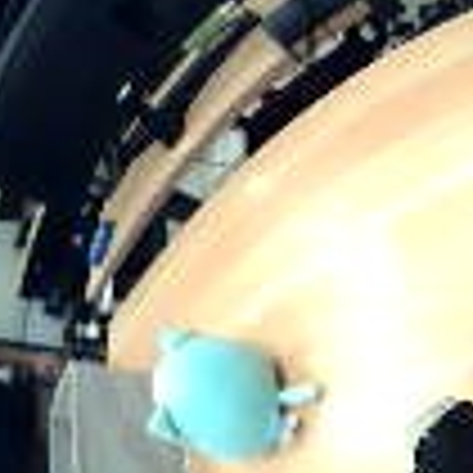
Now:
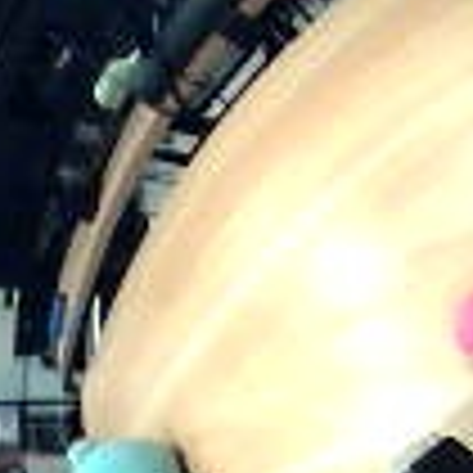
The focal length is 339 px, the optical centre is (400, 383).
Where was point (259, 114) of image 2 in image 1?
[408, 77]
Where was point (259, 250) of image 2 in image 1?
[417, 183]
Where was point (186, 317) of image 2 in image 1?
[308, 235]
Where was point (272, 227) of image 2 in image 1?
[435, 167]
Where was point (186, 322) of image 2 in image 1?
[308, 239]
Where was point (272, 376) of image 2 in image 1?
[429, 285]
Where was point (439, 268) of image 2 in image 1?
out of view
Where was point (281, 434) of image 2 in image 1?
[434, 335]
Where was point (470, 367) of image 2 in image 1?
out of view
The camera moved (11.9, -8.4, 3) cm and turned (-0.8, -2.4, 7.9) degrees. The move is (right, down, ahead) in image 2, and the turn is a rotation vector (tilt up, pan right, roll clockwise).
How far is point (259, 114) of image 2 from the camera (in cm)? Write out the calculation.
Match in image 1: (408, 77)
Lens distortion: too large to triangulate
Depth by eye ≈ 27.7 cm
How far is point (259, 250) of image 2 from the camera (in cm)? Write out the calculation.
Match in image 1: (417, 183)
Lens distortion: too large to triangulate
Depth by eye ≈ 25.8 cm
